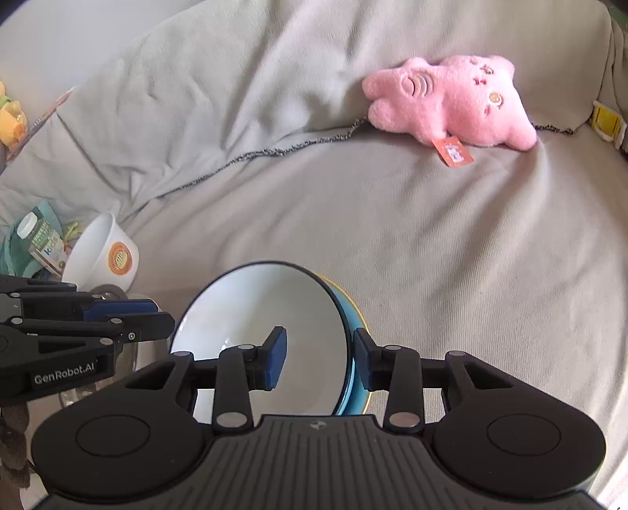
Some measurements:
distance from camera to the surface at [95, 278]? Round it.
approx. 30 cm
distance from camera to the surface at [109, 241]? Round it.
approx. 32 cm
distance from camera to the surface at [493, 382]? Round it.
approx. 7 cm
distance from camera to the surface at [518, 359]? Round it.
approx. 19 cm
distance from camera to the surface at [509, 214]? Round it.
approx. 25 cm
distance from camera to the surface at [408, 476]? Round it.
approx. 4 cm
